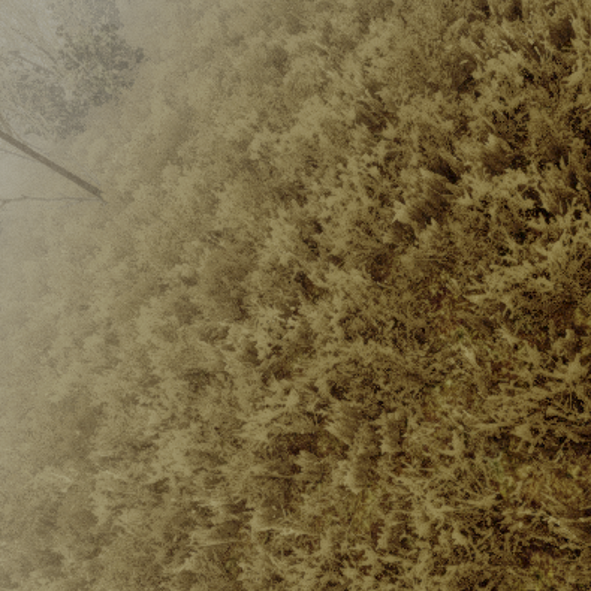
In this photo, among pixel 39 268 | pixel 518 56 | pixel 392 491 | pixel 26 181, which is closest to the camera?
pixel 392 491

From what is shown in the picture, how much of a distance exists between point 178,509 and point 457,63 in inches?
187

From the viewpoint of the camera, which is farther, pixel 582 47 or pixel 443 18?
pixel 443 18

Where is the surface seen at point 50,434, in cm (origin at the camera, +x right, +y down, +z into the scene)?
(-323, 185, 678)

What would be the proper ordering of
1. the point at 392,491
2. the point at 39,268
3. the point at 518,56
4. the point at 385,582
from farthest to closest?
1. the point at 39,268
2. the point at 518,56
3. the point at 392,491
4. the point at 385,582

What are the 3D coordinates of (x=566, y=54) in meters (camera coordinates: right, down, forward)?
(1.94, -1.73, 3.21)

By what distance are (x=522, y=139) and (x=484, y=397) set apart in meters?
2.17

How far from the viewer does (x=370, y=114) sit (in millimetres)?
5030

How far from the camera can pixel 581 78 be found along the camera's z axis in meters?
2.93

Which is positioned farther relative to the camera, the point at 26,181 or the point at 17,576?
the point at 26,181

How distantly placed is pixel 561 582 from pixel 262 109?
594 centimetres

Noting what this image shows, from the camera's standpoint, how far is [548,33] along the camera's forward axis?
3.38 metres

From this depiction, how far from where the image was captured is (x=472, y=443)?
9.97 feet

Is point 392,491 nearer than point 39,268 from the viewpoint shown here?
Yes

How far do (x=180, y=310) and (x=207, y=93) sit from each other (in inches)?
159

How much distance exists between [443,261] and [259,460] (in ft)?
7.17

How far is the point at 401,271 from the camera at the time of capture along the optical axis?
3680 mm

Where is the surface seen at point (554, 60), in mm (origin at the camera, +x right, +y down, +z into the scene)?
(2177, -1972, 3776)

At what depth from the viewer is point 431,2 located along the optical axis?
4540 mm

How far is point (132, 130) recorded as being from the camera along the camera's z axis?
1080 centimetres

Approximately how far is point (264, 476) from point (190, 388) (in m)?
1.96

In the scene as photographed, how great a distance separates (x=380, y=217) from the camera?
13.7 feet

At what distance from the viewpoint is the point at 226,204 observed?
5.31 m
